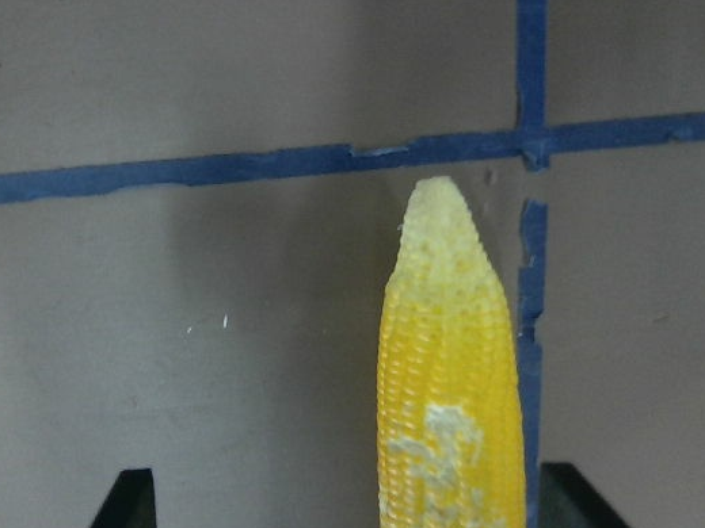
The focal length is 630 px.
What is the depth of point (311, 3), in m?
0.16
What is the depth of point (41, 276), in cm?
18.2
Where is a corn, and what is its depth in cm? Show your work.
Location: (449, 443)
Edge pixels: (378, 381), (516, 377)
Apparent size = √((516 - 378)² + (381 - 377)²) = 138 px
Physical size ≈ 3.5 cm
Depth = focal length · physical size / apparent size = 630 · 3.5 / 138 = 16.0 cm
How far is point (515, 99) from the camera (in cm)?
17.4
